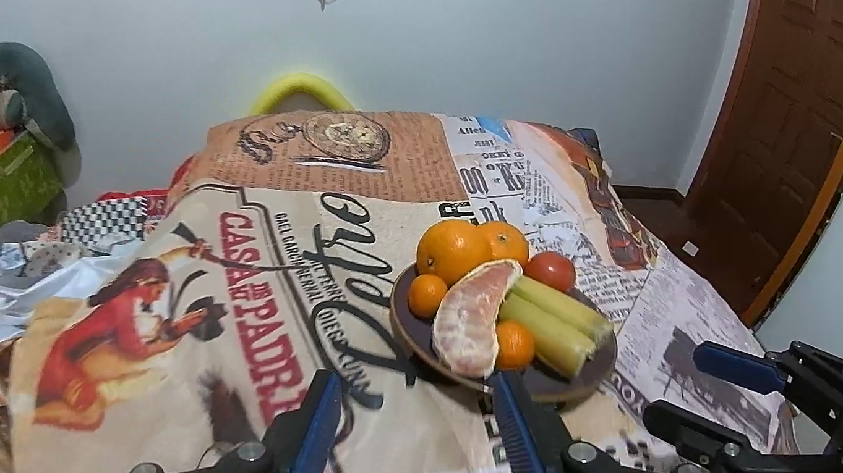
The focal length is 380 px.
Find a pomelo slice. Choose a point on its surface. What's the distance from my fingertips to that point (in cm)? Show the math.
Where the fingertips would meet: at (419, 380), depth ≈ 13.1 cm
Pomelo slice: at (464, 339), depth ≈ 24.4 cm
Forward = object depth - fingertip depth = 24.4 - 13.1 = 11.3 cm
Right of the fingertips ≈ 2.9 cm
Down from the fingertips ≈ 0.3 cm
Straight-line distance = sqrt(forward^2 + right^2 + down^2) = sqrt(11.3^2 + 2.9^2 + 0.3^2) = 11.7 cm
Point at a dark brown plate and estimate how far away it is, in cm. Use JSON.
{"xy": [547, 386], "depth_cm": 25.2}
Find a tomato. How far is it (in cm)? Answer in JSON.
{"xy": [557, 272], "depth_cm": 33.1}
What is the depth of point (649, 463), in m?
0.232
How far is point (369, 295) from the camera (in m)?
0.326
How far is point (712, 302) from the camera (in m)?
0.375
